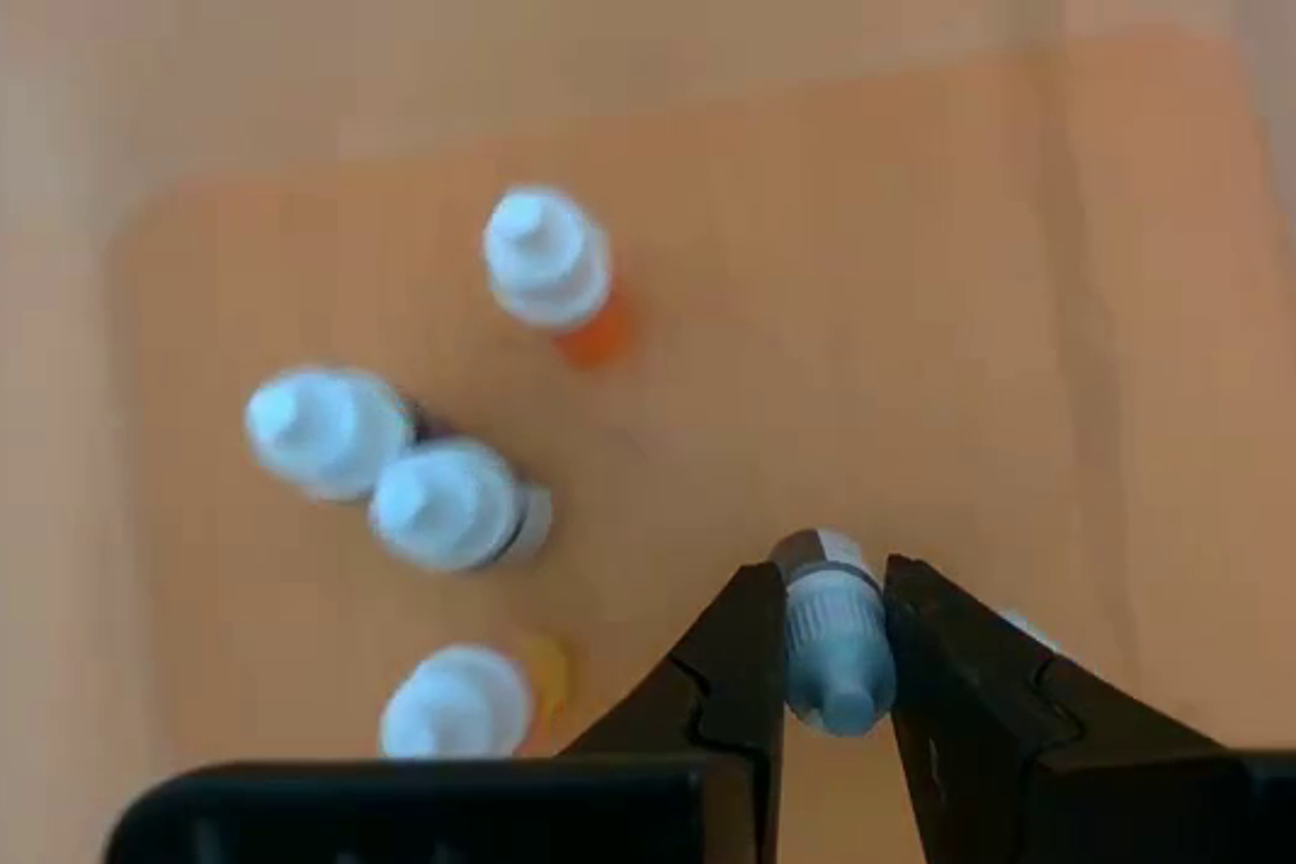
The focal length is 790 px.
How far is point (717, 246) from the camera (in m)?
0.154
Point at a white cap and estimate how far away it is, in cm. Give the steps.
Location: (326, 421)
Opposite edges: (281, 477), (369, 373)
Size in the image = sqrt((369 - 281)^2 + (477 - 373)^2) = 136 px
Physical size: about 1.8 cm
Depth = focal length * physical size / size in the image = 790 * 1.8 / 136 = 10.5 cm
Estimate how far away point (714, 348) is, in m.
0.151
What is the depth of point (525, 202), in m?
0.107
